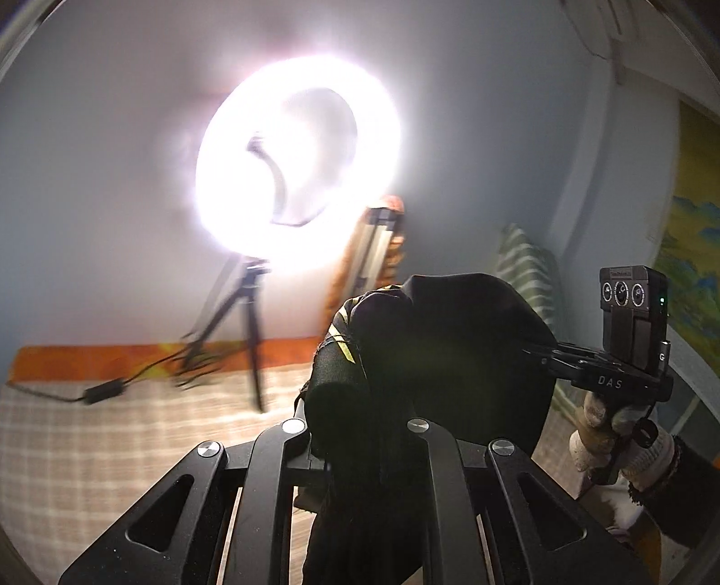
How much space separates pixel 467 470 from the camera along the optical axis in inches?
2.56

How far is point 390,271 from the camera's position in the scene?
502mm

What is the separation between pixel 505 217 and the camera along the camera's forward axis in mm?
786

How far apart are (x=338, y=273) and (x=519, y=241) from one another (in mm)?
643

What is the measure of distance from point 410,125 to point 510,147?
40.5cm

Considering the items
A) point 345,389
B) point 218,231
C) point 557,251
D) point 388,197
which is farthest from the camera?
point 557,251

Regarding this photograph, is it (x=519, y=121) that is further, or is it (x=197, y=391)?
(x=519, y=121)

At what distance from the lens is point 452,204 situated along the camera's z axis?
0.612 m

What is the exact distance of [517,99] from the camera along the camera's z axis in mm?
549

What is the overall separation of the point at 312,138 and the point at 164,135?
20.2cm

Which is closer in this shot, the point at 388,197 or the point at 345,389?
the point at 345,389

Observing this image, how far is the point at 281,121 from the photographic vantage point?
0.300 metres

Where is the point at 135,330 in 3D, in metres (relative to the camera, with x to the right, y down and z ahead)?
(-0.354, 0.058, 0.333)

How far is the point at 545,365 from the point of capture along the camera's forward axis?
0.189 metres

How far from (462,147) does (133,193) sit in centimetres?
62.2

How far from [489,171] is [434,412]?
689mm

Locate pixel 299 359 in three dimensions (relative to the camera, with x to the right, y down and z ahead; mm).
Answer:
(-108, 118, 478)

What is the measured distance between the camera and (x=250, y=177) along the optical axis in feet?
0.894

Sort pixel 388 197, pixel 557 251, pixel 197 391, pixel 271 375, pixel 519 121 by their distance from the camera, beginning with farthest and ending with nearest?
pixel 557 251 → pixel 519 121 → pixel 388 197 → pixel 271 375 → pixel 197 391

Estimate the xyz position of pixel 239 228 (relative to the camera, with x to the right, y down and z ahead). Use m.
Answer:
(-0.133, -0.071, 0.283)

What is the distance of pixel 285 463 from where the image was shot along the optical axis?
67 millimetres

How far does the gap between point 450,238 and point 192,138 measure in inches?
23.73
